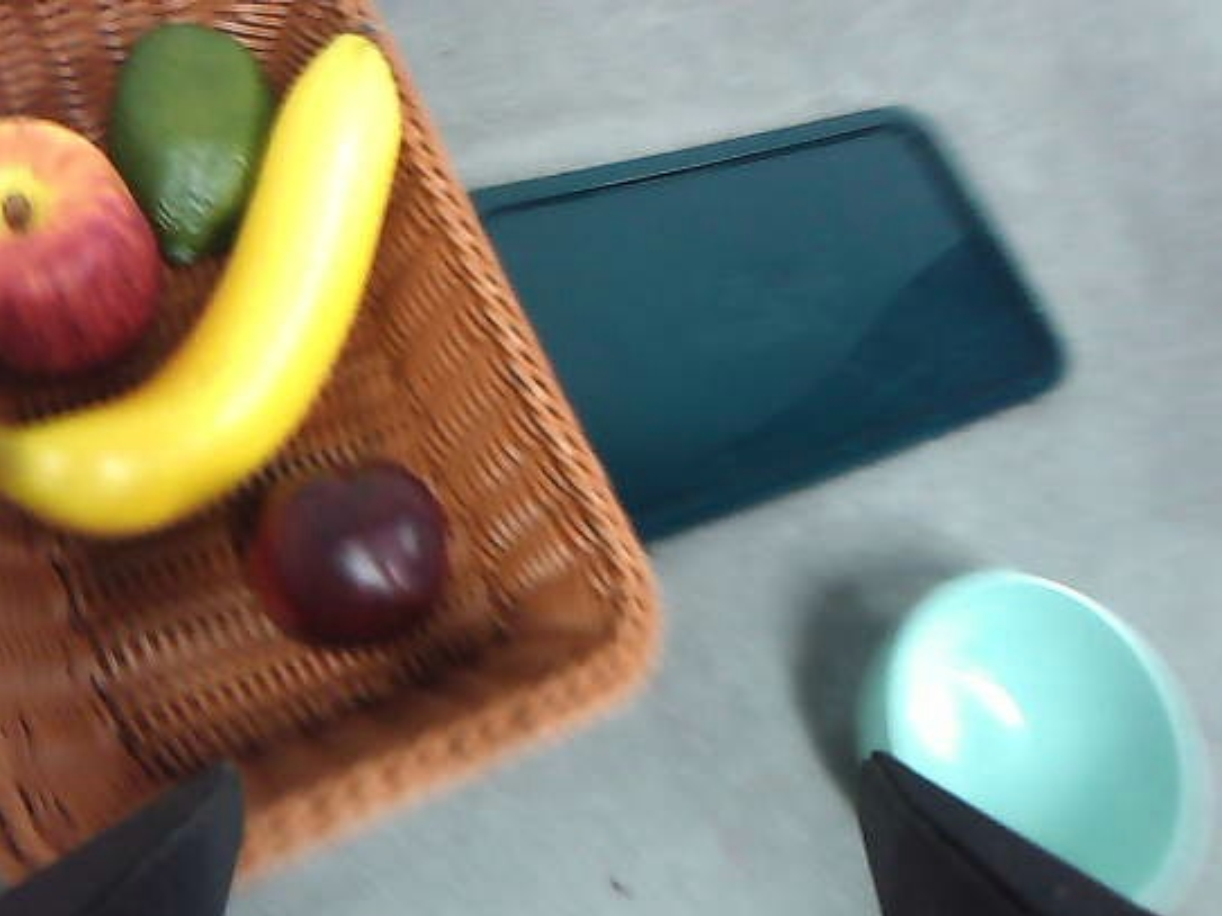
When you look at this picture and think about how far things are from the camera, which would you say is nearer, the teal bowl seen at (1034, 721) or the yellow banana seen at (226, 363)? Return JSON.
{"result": "yellow banana"}
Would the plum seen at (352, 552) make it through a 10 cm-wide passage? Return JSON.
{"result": true}
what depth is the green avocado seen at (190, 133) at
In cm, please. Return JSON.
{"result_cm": 33.2}
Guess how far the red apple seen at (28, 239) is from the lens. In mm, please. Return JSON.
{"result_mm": 290}
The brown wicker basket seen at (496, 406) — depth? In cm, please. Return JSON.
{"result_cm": 34.7}
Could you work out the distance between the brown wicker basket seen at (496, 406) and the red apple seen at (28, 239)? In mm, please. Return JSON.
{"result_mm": 146}
